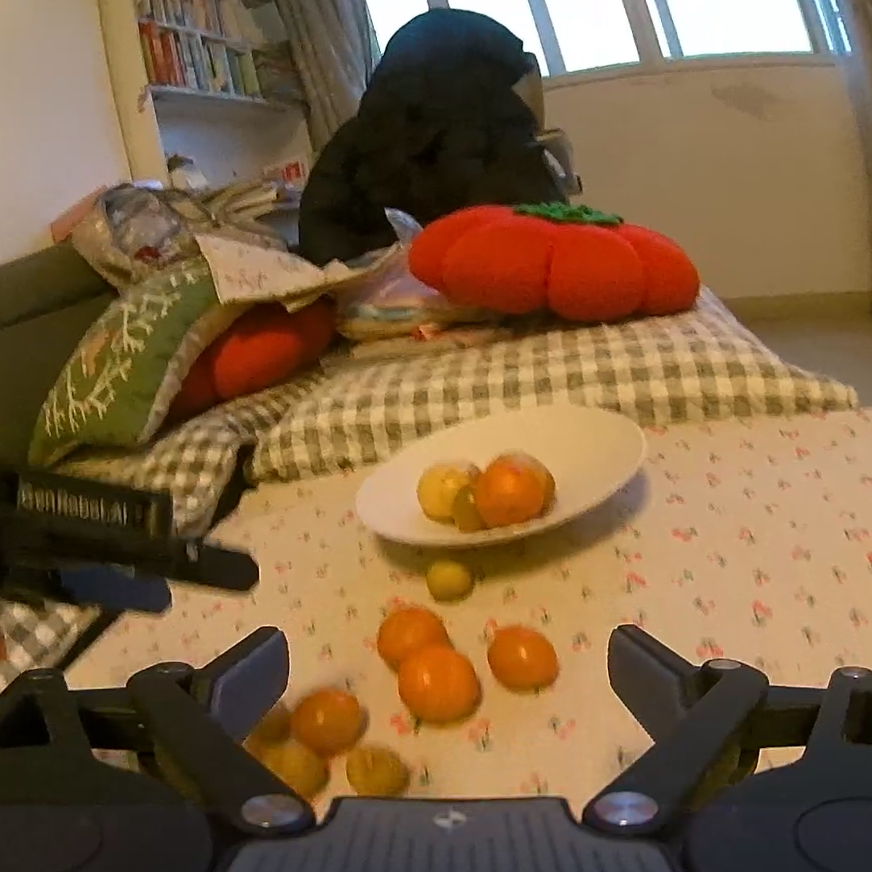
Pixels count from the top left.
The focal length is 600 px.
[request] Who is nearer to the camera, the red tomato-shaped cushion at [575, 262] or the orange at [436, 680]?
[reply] orange
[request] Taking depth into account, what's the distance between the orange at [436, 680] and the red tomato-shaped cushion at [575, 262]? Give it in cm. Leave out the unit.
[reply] 49.7
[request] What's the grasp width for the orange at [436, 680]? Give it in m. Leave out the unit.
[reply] 0.038
